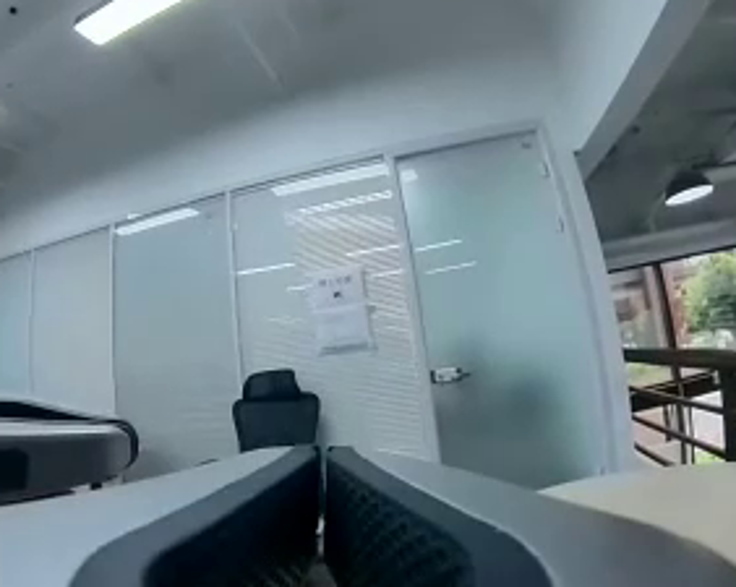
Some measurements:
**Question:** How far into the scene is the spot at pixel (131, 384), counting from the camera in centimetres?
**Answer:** 261

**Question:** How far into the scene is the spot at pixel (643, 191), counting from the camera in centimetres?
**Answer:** 422

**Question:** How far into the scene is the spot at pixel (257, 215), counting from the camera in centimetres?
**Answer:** 252

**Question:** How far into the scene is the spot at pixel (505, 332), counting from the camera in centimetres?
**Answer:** 216

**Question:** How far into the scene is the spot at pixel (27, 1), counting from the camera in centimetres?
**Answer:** 174

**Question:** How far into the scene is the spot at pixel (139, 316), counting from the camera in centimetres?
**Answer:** 265

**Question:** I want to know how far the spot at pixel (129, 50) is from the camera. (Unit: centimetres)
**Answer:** 246

